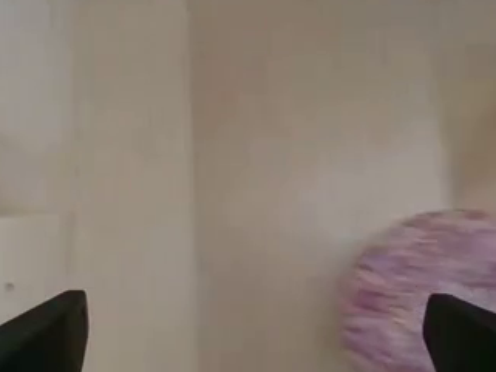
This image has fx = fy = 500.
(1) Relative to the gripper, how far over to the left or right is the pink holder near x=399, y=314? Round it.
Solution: 4 cm right
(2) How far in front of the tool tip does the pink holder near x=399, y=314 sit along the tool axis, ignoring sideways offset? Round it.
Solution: approx. 3 cm
